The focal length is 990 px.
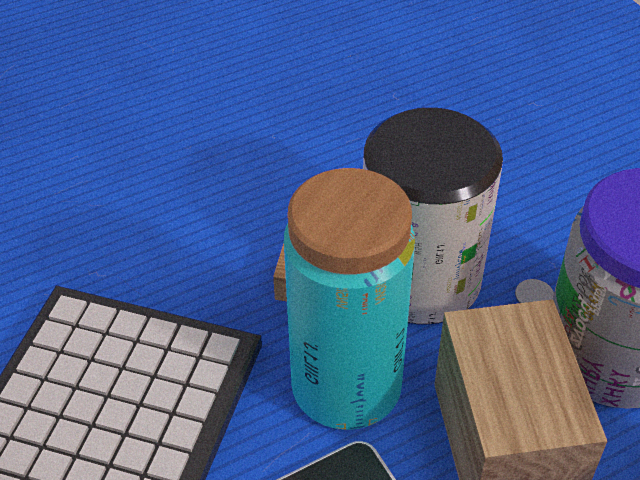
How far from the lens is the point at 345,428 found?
53.0 centimetres

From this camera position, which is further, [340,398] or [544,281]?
[544,281]

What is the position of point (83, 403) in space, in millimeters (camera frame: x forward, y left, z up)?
(530, 127, -88)

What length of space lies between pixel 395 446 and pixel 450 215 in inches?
5.02

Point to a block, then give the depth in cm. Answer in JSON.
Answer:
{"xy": [515, 396], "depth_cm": 47.3}

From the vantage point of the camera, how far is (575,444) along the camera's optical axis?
45.5 cm

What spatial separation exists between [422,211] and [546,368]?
100 mm

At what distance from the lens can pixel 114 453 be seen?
0.51 meters

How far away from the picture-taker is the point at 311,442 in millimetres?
533

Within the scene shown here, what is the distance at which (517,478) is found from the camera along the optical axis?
1.545ft

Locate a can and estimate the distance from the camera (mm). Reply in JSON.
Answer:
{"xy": [442, 201], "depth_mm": 504}

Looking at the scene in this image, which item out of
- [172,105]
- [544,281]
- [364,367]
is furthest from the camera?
[172,105]

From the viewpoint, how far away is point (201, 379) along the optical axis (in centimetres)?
54.0

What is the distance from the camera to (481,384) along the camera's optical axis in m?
0.48

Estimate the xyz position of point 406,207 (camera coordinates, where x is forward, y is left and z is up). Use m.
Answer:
(0.447, -0.039, 0.015)

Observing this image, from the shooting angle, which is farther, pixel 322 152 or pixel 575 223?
pixel 322 152

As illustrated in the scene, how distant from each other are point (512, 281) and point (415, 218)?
12.0 cm

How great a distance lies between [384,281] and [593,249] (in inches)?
4.36

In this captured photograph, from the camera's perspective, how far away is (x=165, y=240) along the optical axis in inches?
24.86
